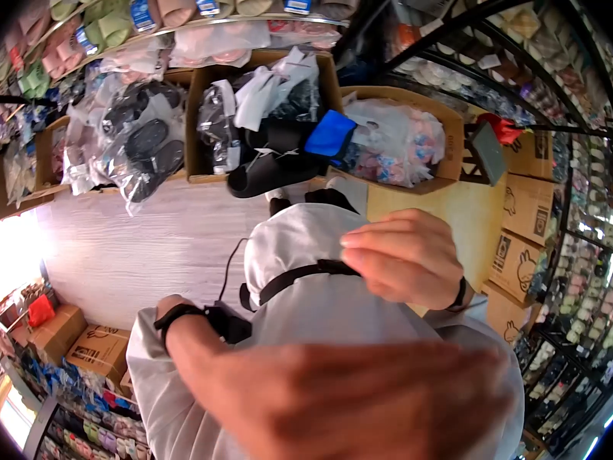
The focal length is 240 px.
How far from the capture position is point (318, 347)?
3.65 inches

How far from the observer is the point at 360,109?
36.49 inches

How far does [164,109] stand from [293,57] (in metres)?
0.470

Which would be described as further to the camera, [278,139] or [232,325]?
[278,139]

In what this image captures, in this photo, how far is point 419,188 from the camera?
1.218 m

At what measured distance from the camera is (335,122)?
611 mm

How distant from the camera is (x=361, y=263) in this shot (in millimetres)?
151

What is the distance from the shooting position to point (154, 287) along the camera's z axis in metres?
1.517

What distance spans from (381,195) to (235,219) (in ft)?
3.514

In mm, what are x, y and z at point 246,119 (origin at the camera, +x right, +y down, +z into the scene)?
(-147, -271, 519)

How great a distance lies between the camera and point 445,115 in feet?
3.329

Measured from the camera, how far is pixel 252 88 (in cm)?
50.4

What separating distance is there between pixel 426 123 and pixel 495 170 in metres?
0.664

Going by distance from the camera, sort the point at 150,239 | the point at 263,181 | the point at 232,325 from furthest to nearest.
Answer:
the point at 150,239 > the point at 263,181 > the point at 232,325

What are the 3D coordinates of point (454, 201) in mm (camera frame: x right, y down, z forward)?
(1445, -278, 1970)

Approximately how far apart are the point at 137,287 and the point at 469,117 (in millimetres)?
3054

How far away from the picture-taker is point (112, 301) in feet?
4.670

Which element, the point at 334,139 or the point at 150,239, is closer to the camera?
the point at 334,139

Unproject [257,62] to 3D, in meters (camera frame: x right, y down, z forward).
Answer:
(-0.154, -0.532, 0.596)

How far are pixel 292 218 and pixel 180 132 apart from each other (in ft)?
1.771

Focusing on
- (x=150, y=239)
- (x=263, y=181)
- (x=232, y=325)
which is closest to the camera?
(x=232, y=325)

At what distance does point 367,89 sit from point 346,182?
0.689 m
